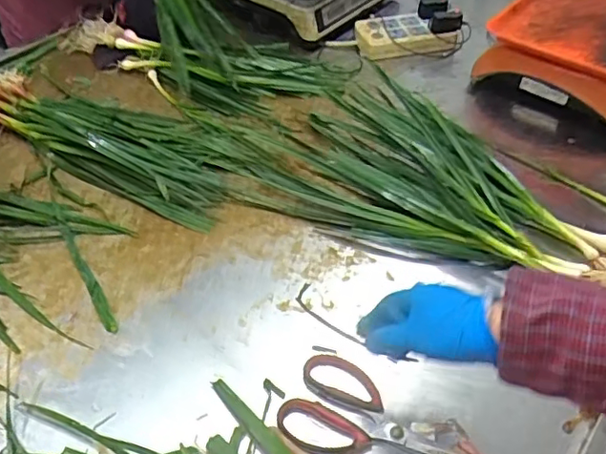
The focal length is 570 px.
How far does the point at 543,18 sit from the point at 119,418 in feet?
2.895

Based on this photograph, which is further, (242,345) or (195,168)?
(195,168)

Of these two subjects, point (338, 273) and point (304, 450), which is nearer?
point (304, 450)

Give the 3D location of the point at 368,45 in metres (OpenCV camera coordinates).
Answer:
(0.122, -0.337, 1.067)

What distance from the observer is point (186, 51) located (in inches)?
39.49

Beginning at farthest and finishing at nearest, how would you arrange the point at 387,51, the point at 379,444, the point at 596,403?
the point at 387,51
the point at 379,444
the point at 596,403

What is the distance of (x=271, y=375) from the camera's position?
618 mm

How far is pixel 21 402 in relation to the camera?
23.14 inches

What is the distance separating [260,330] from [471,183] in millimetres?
363

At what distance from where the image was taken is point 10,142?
0.889 metres

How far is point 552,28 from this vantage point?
0.933 m

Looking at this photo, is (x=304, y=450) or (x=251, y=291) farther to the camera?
(x=251, y=291)

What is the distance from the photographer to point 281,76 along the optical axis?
3.305 feet

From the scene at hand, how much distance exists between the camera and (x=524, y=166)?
0.856 m

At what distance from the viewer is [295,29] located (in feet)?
3.608

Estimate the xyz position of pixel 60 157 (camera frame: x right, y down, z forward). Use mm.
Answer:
(-361, -103, 857)

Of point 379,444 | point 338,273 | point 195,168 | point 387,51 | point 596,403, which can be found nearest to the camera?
point 596,403

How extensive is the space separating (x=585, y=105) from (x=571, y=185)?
0.182m

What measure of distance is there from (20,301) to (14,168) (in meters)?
0.250

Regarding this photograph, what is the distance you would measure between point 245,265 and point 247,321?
3.28 inches

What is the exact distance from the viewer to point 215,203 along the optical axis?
2.619 feet

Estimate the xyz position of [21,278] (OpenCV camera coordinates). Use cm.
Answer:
(-34.9, 6.3, 71.0)
